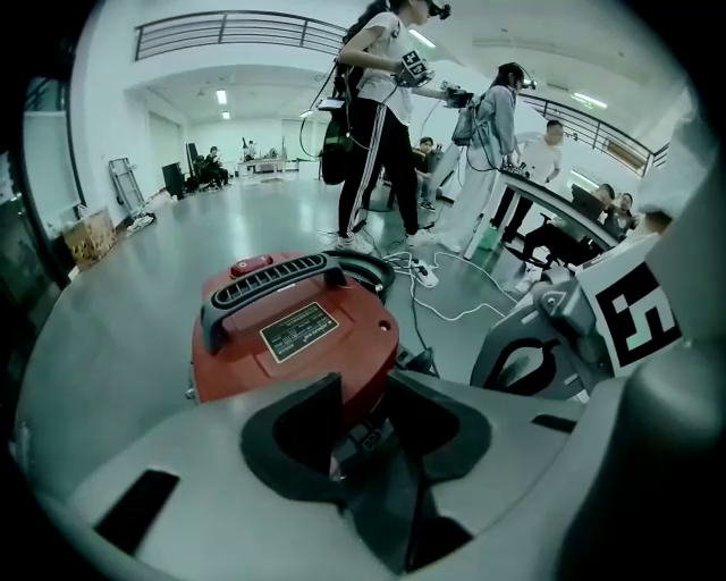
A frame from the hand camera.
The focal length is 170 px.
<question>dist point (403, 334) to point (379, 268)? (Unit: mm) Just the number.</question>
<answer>447</answer>
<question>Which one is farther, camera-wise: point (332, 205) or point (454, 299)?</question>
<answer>point (332, 205)</answer>
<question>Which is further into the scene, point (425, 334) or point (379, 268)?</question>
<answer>point (379, 268)</answer>
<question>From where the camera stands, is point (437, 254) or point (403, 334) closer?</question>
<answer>point (403, 334)</answer>
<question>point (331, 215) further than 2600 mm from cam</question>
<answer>no</answer>
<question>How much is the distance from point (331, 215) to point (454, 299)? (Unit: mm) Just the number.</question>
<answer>1408</answer>
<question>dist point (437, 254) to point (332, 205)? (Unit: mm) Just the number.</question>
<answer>1376</answer>
